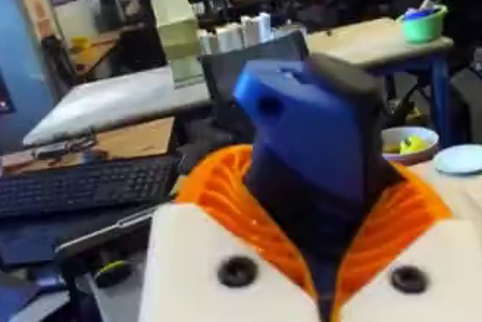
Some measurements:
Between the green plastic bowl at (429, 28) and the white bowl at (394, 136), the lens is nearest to the white bowl.
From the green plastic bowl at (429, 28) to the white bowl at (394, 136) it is one hundred thirty-eight centimetres.
